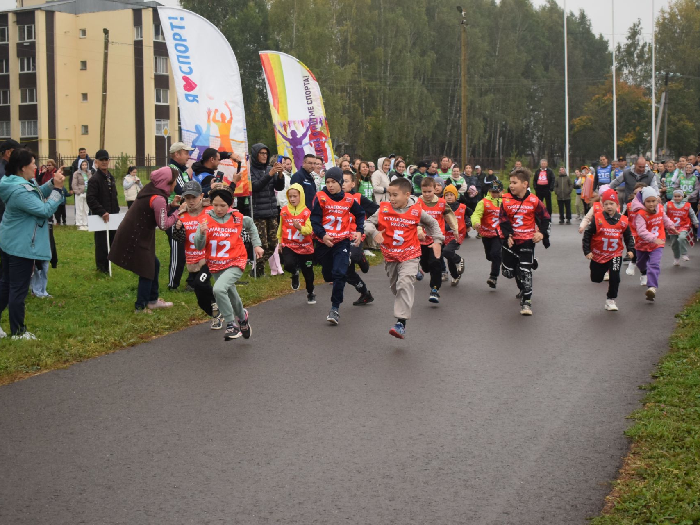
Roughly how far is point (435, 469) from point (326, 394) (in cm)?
193

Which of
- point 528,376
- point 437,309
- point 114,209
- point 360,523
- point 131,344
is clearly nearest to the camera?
point 360,523

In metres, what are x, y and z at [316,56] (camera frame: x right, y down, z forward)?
(-2.31, -14.05, 56.55)

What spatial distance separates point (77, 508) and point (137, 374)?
3.15 metres

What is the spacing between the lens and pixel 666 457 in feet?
17.6

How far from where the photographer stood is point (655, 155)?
212 ft

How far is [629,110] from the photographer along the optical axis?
246 feet

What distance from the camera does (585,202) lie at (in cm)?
2636

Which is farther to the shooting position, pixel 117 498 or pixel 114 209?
pixel 114 209

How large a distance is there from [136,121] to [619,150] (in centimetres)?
4370

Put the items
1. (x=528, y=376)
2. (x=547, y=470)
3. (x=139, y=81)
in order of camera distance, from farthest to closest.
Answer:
(x=139, y=81)
(x=528, y=376)
(x=547, y=470)

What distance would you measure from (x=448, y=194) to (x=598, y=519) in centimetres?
1056

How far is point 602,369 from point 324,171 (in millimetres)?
8366

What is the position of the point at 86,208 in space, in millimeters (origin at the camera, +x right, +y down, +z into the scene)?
(-7081, -1441, 22189)

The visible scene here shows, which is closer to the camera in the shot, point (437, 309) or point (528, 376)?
point (528, 376)

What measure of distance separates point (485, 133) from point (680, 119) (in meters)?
17.0

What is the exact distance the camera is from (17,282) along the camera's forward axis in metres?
8.75

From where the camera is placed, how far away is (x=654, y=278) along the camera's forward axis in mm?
12506

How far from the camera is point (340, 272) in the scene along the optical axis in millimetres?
10468

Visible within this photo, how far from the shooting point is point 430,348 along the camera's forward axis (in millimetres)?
8803

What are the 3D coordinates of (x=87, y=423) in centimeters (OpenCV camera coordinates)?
(-196, 120, 616)

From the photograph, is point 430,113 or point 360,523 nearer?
point 360,523

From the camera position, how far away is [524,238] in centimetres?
1145
